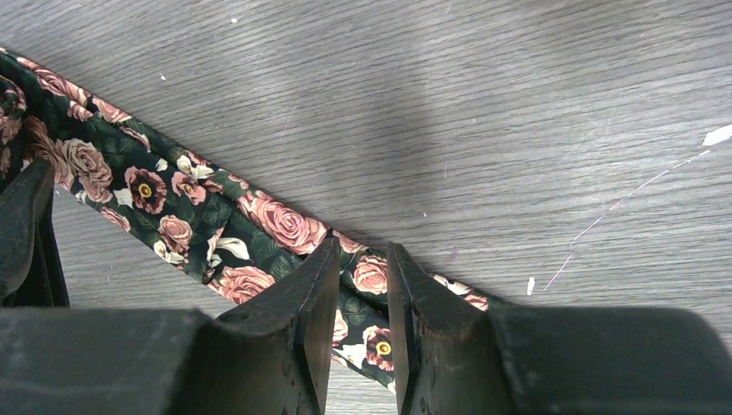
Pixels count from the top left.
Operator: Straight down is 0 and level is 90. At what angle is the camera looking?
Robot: 25 degrees.
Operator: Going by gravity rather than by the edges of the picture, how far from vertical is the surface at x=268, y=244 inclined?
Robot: 78 degrees.
